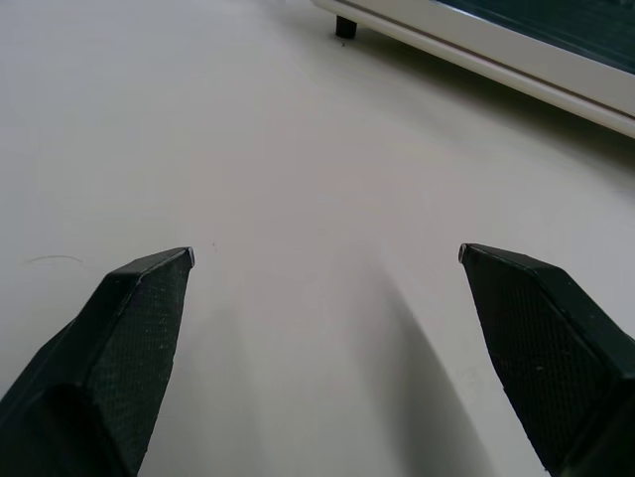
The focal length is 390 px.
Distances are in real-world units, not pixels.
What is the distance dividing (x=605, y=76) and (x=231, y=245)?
198 millimetres

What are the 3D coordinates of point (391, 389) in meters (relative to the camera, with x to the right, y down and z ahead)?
(0.022, 0.043, 0.111)

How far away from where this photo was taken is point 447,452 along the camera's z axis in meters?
0.099

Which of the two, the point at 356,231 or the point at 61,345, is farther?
the point at 356,231

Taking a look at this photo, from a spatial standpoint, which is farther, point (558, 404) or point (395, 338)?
point (395, 338)

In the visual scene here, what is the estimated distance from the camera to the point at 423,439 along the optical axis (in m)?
0.101

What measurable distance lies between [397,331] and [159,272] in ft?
0.254

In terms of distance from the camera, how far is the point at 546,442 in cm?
6.8

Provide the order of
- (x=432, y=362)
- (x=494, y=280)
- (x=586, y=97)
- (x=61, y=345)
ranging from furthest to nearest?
(x=586, y=97) > (x=432, y=362) > (x=494, y=280) > (x=61, y=345)

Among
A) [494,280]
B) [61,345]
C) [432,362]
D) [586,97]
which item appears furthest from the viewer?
[586,97]

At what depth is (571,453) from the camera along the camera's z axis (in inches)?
2.45

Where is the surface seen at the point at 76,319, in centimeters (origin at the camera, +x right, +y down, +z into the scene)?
(-3.9, 1.3, 6.4)

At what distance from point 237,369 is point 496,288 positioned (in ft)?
0.233

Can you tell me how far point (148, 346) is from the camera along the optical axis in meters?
0.074

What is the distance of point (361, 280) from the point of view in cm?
14.0

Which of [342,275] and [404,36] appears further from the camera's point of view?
[404,36]

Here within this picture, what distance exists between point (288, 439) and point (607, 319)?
0.245 feet

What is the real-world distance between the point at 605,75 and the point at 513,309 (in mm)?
180

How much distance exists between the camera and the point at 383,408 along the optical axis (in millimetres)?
106

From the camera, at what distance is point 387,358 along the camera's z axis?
0.118 m

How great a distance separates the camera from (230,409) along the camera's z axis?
101mm

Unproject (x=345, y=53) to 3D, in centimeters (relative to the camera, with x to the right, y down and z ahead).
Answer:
(2.4, -13.3, 28.1)

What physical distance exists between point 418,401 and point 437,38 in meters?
0.212
